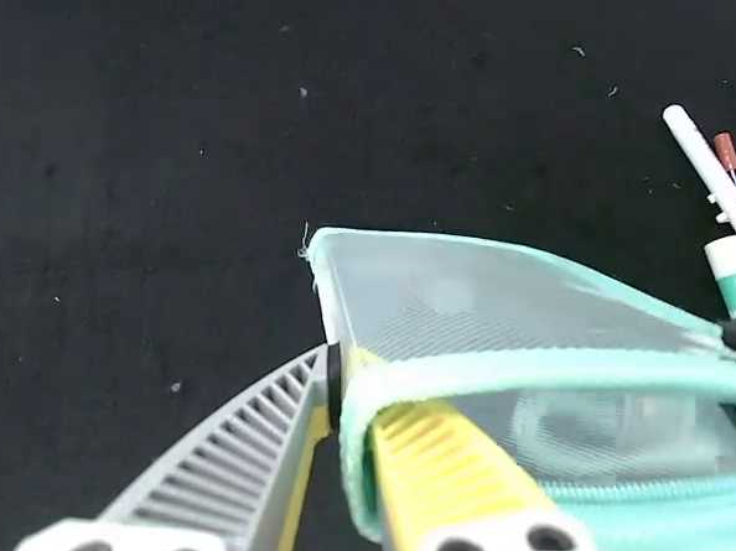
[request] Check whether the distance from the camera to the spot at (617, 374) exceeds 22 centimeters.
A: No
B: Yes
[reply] A
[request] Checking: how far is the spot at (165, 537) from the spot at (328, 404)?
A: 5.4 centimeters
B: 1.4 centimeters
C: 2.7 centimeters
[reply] A
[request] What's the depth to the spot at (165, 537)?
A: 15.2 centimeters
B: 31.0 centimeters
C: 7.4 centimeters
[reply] C
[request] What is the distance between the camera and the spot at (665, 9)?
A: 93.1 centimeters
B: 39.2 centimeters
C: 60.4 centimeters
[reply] B
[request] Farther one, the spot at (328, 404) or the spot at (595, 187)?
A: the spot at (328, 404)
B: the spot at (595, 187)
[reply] B
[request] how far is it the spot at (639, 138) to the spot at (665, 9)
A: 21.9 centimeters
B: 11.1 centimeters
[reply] B
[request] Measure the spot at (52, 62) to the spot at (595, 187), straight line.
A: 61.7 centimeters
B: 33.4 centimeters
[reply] B
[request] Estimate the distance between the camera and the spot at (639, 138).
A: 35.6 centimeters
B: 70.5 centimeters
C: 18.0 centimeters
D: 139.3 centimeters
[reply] A
